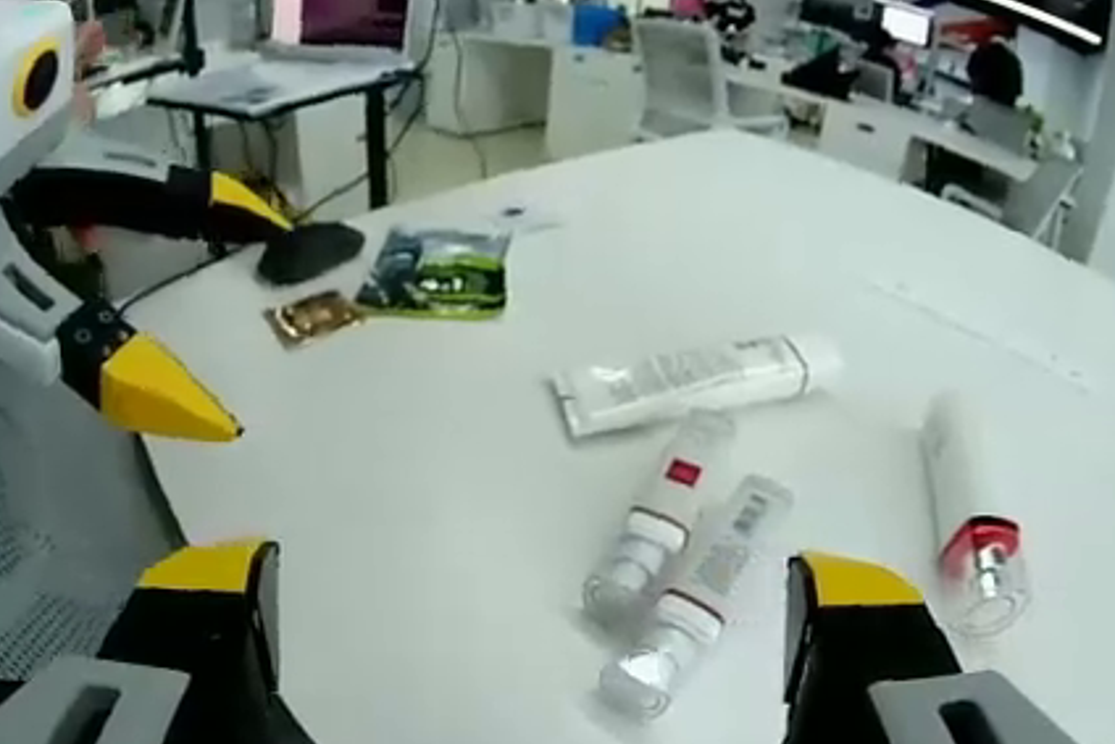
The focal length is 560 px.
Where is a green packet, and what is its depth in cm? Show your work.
Position in the image: (432, 272)
Edge pixels: (371, 270), (504, 277)
Apparent size = √((504 - 371)² + (277 - 270)²) = 133 px
Physical size ≈ 11.0 cm
Distance = focal length · physical size / apparent size = 560 · 11.0 / 133 = 46.3 cm
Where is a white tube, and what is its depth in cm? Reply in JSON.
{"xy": [606, 398], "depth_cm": 30.5}
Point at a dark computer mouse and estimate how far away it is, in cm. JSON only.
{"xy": [303, 253], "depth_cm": 44.8}
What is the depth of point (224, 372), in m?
0.326
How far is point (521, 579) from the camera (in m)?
0.217
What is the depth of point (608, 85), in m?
2.649
